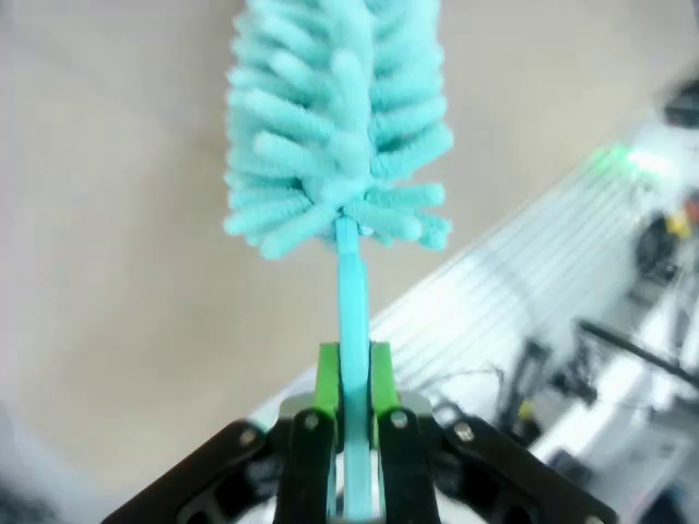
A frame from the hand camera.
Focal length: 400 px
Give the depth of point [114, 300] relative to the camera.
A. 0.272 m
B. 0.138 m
A. 0.272 m
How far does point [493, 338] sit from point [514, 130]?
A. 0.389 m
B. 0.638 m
A. 0.389 m
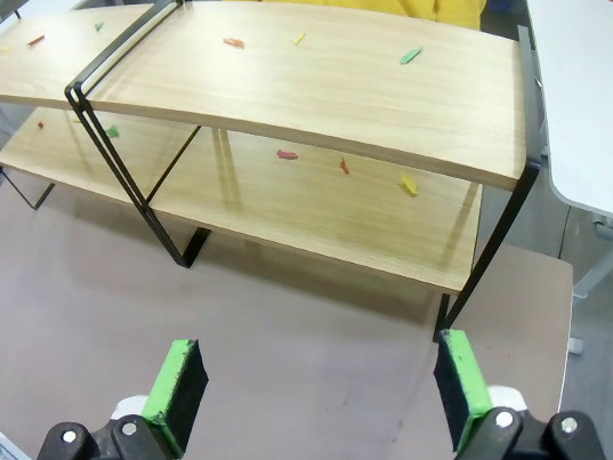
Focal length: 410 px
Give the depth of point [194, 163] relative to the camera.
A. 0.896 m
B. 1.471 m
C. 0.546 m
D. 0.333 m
C. 0.546 m
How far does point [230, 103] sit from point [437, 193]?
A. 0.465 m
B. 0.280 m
B. 0.280 m
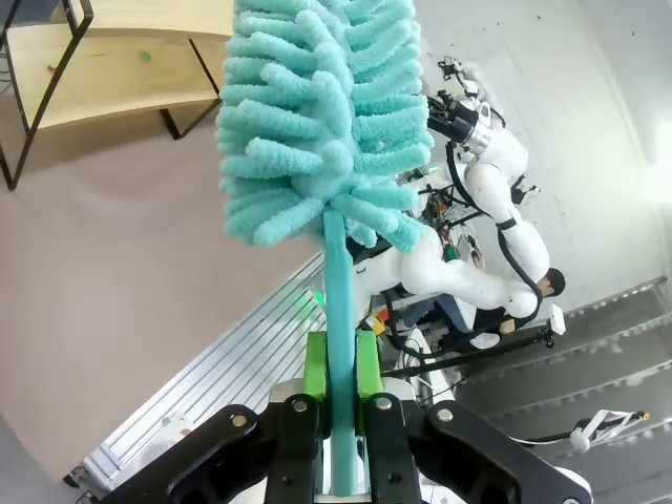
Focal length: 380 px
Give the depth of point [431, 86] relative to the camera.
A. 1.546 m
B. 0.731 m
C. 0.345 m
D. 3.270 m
D. 3.270 m
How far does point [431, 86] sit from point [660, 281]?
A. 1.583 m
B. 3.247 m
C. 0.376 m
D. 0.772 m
B. 3.247 m
